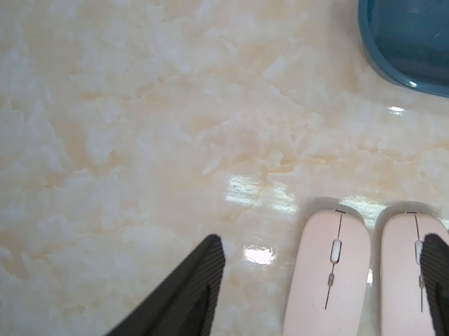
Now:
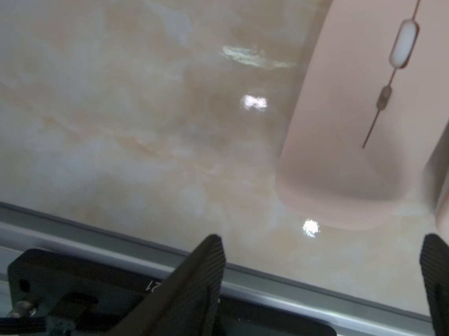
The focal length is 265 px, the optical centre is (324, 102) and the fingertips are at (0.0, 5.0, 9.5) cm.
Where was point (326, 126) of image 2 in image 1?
[306, 299]
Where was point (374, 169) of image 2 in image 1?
[333, 321]
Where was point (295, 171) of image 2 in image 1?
[292, 329]
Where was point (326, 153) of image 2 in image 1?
[307, 315]
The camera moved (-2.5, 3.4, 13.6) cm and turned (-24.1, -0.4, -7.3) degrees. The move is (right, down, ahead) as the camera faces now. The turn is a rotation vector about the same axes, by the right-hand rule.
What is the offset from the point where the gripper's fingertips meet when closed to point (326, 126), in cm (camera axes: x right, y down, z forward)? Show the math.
In image 1: (306, 299)
Lens distortion: small, but non-square pixels can throw off triangulation
Estimated depth ~ 10.0 cm
Right of the camera = (x - centre x) * depth / focal length = (326 - 324) * 10.0 / 265 = 0.1 cm
Down from the camera = (y - centre y) * depth / focal length = (126 - 102) * 10.0 / 265 = 0.9 cm
Offset = (right, down, depth) - fingertips = (0.1, 0.9, 10.0) - (0.0, 5.0, 9.5) = (0.1, -4.1, 0.5) cm
Would the fingertips close on that exact spot? no
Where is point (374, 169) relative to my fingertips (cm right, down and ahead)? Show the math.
In image 1: (333, 321)
Lens distortion: small
With the camera's turn undone = (333, 321) rotated by (24.1, 0.4, 7.3) degrees = (317, 175)
Shift in x = 317 - 374 = -57 px
Pixels from centre = 317 - 324 = -7 px
Depth = (focal length * move right - pixels from centre * move ahead) / shift = (265 * (-2.5) - (-7) * 13.6) / (-57) = (-662.5 - (-95.2)) / (-57) = -567.3 / (-57) = 10.0 cm
Right of the camera = (x - centre x) * depth / focal length = (374 - 324) * 10.0 / 265 = 1.9 cm
Down from the camera = (y - centre y) * depth / focal length = (169 - 102) * 10.0 / 265 = 2.5 cm
Offset = (right, down, depth) - fingertips = (1.9, 2.5, 10.0) - (0.0, 5.0, 9.5) = (1.9, -2.5, 0.5) cm
Would the fingertips close on that exact spot? no
